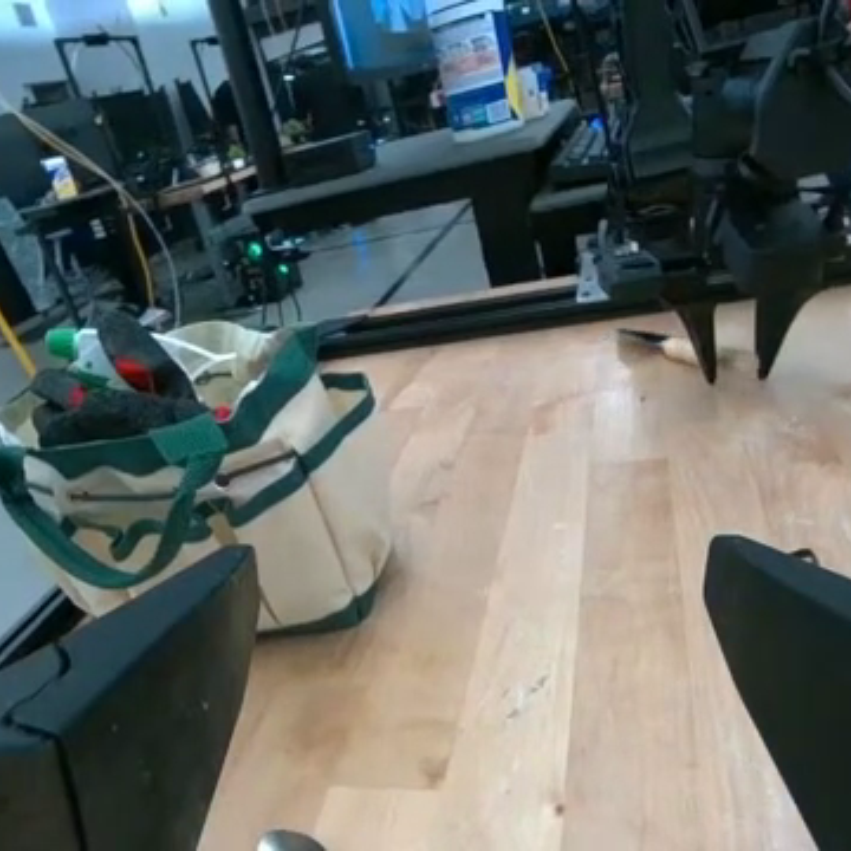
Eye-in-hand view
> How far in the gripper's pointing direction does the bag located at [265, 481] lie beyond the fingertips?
That'd be 205 millimetres.
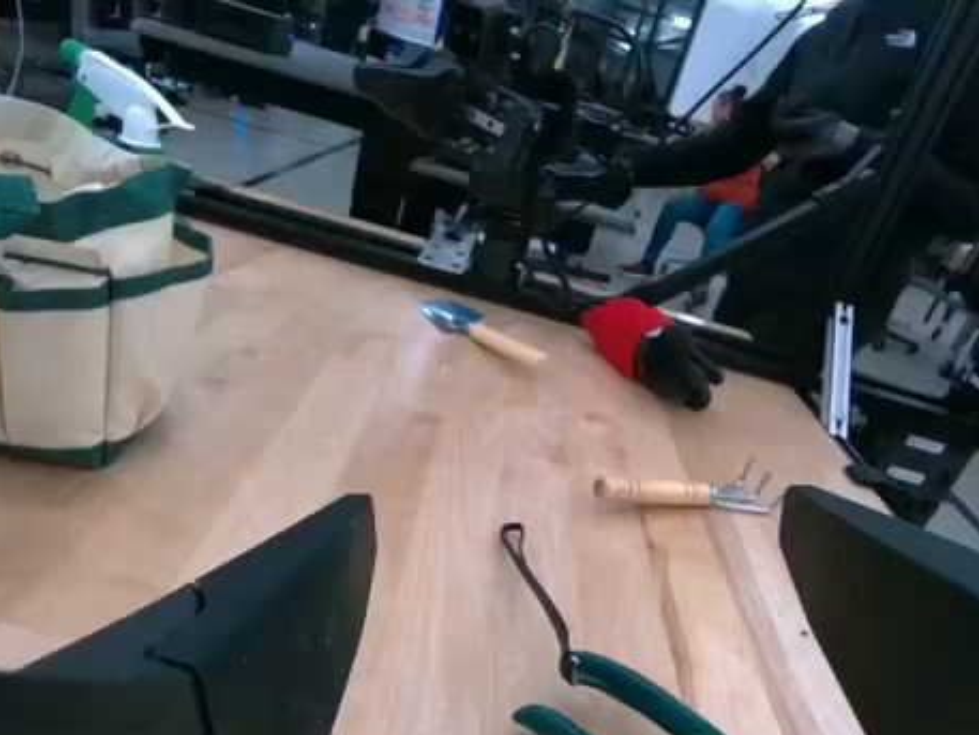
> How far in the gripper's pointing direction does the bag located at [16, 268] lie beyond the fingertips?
That'd be 167 millimetres.
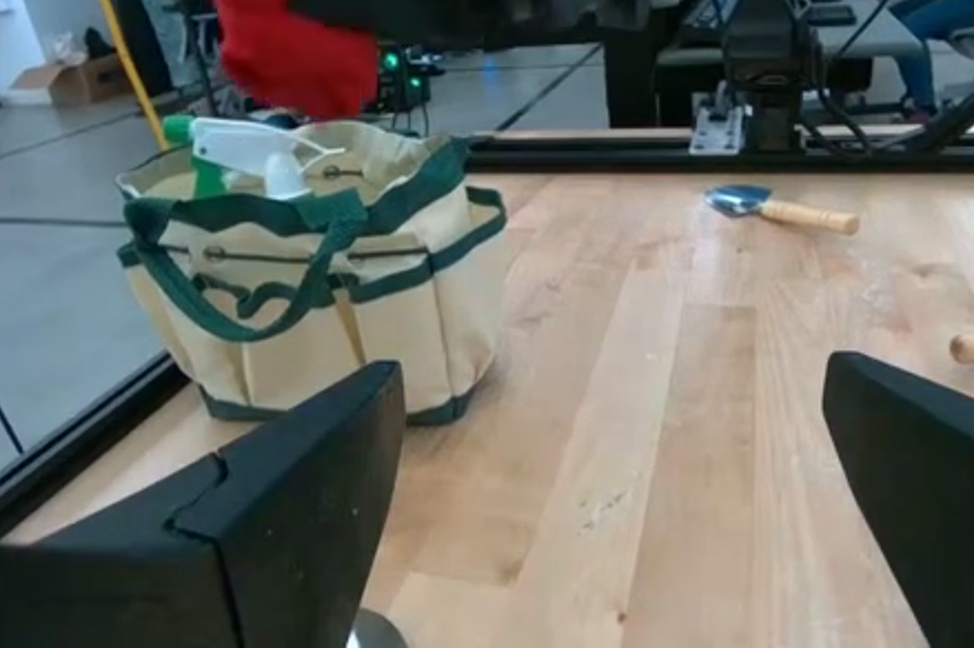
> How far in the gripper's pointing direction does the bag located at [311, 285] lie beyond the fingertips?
That'd be 194 millimetres.
